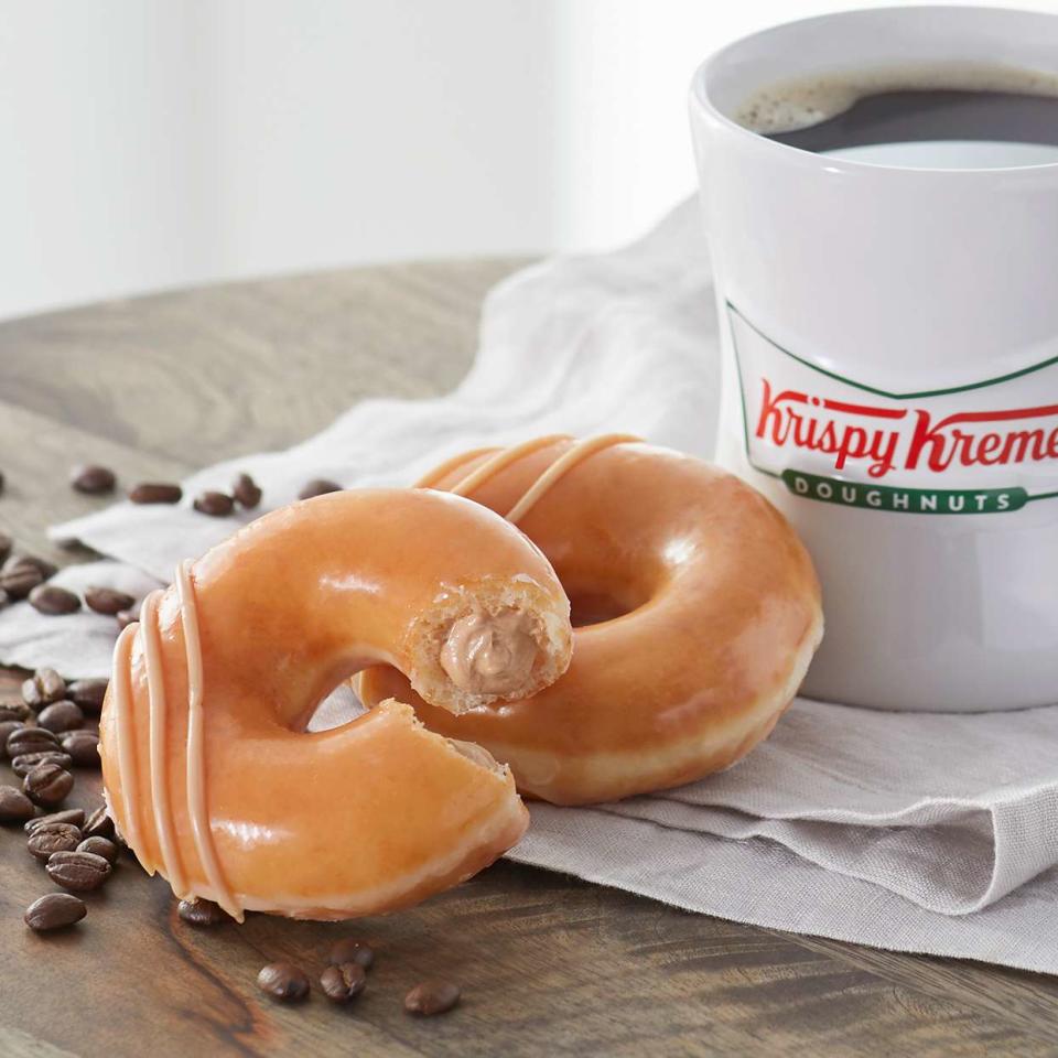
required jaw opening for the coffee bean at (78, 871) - 0.7 centimeters.
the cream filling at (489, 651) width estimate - 1.7 centimeters.
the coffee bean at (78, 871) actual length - 1.2 centimeters.
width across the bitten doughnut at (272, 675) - 8.8 centimeters.
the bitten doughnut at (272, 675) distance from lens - 48.0 centimeters.
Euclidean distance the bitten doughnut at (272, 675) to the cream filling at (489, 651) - 4.1 centimeters.
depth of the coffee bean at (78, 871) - 49.0 centimeters.
